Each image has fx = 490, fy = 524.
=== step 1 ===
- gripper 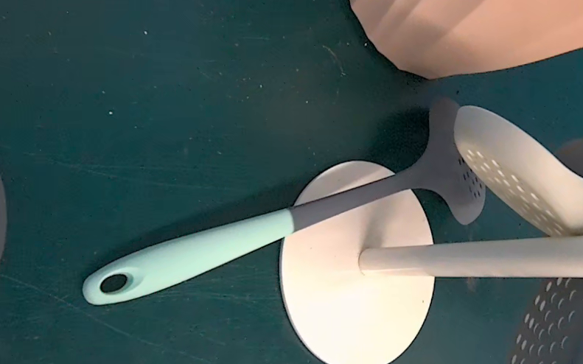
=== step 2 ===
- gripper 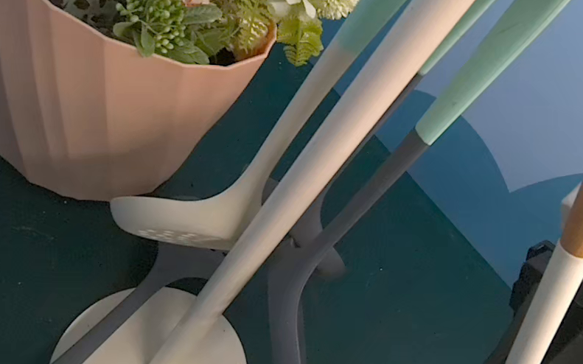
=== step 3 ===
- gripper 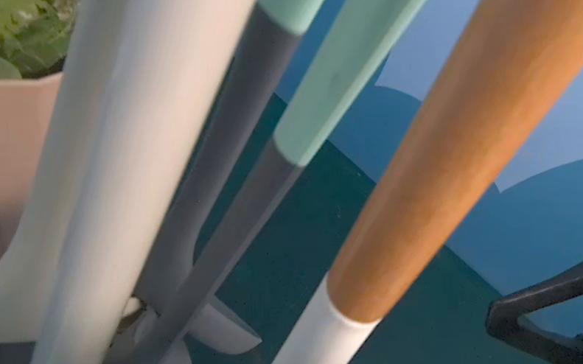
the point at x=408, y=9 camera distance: 86 mm
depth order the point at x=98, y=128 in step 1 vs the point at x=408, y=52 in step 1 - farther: the point at x=408, y=52 in step 1
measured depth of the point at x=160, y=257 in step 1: 283 mm
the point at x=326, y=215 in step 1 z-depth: 325 mm
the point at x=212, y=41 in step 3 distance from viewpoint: 92 mm
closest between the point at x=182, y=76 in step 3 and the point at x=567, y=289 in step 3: the point at x=182, y=76 in step 3
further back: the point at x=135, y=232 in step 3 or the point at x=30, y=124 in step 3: the point at x=30, y=124 in step 3
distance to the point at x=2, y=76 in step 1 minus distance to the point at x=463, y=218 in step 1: -106 mm
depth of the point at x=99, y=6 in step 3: 125 mm
